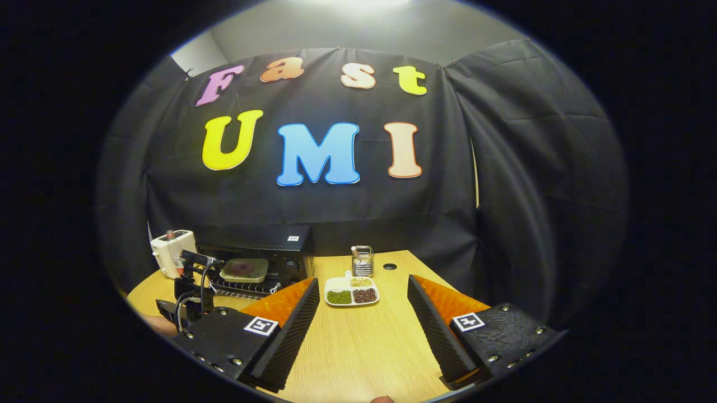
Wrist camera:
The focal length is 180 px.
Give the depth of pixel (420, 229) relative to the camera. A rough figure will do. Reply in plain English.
That's 0.76 m.

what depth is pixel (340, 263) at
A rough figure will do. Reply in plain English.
0.66 m or so.

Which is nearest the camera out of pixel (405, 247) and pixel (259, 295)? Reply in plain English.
Pixel (259, 295) is closest.

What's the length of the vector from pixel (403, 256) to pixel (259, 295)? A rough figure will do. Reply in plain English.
Looks like 0.58 m.

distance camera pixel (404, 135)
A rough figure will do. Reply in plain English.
About 0.70 m from the camera.

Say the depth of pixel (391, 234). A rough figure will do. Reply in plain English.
0.74 m from the camera.

